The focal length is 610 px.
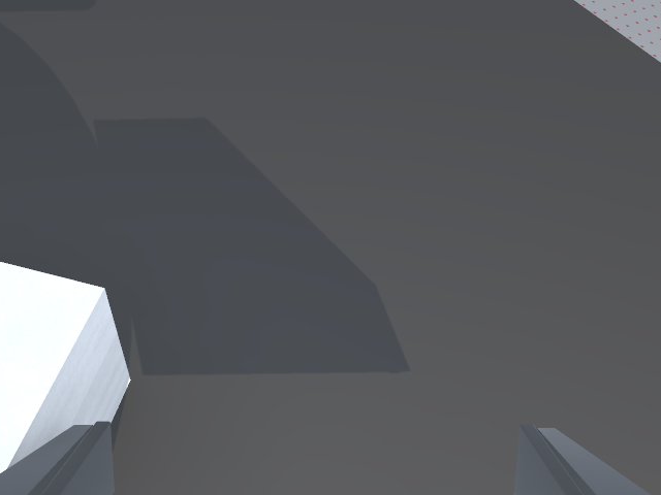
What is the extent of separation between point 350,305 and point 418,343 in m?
0.019

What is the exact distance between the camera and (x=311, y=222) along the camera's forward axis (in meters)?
0.164

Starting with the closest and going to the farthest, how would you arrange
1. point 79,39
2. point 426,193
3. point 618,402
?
point 618,402 < point 426,193 < point 79,39

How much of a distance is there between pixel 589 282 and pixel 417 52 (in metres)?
0.104

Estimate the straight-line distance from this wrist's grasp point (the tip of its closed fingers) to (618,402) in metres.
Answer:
0.082

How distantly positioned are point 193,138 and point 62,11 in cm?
7.5

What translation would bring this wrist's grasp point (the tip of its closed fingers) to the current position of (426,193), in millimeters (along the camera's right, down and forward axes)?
(30, -50, 76)

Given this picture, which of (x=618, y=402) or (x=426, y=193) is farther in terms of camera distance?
(x=426, y=193)

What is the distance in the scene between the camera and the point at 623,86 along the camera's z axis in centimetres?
22.4

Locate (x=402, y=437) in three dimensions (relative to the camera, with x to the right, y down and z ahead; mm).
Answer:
(15, 41, 131)

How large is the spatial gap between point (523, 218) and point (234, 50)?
0.109 meters

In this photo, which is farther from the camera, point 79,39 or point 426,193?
point 79,39

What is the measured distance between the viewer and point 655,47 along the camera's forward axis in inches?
56.32

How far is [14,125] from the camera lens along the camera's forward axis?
171mm

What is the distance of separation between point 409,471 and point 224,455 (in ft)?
0.125

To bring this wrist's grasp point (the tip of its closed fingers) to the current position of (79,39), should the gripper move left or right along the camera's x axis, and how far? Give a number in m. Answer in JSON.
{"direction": "left", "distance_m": 0.079}

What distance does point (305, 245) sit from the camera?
159mm

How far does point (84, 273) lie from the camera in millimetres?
145

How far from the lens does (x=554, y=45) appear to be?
234 mm

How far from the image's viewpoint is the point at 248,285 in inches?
5.88

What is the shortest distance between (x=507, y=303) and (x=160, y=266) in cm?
8.8

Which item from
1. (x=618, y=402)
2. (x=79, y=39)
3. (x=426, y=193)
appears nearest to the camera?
(x=618, y=402)

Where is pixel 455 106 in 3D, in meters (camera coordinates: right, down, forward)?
(0.042, -0.047, 0.203)

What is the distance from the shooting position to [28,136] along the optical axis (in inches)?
6.67

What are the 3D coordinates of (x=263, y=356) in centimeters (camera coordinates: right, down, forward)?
(-1.5, 2.5, 13.8)
